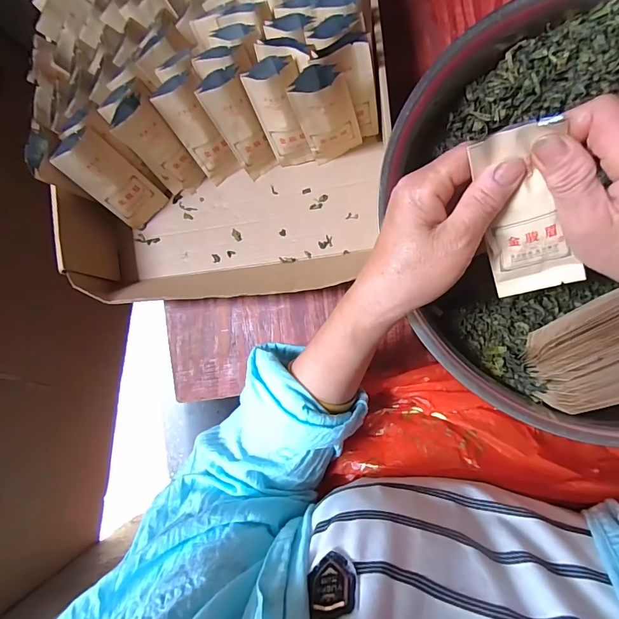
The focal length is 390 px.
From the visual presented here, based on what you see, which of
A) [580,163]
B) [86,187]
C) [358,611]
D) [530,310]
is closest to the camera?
[358,611]

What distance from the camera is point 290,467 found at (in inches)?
11.67

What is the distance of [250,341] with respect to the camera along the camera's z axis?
1.389 feet

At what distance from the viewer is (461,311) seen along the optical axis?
34.2cm

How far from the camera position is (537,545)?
0.235m

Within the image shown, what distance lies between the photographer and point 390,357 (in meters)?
0.400

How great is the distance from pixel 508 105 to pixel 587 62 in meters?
0.056

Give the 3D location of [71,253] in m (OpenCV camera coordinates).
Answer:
(-0.233, -0.055, 0.383)

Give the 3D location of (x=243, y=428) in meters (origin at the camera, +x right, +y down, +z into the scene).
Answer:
(-0.053, 0.095, 0.313)

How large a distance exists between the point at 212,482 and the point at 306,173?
0.314m

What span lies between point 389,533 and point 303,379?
0.114 metres

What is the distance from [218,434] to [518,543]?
0.229 meters

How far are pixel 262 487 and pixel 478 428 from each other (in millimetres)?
184

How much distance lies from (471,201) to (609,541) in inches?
8.49

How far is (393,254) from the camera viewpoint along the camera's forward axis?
245mm

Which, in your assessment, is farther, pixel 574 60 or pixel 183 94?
pixel 183 94

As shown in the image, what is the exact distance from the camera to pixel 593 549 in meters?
0.231

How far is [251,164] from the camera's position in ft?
1.356

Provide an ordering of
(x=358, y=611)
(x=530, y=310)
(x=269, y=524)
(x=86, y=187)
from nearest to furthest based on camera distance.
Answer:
1. (x=358, y=611)
2. (x=269, y=524)
3. (x=530, y=310)
4. (x=86, y=187)

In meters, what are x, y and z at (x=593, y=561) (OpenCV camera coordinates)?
(0.162, 0.144, 0.223)

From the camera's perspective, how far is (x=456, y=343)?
0.329 meters

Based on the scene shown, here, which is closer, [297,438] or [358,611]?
[358,611]

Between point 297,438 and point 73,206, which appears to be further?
point 73,206
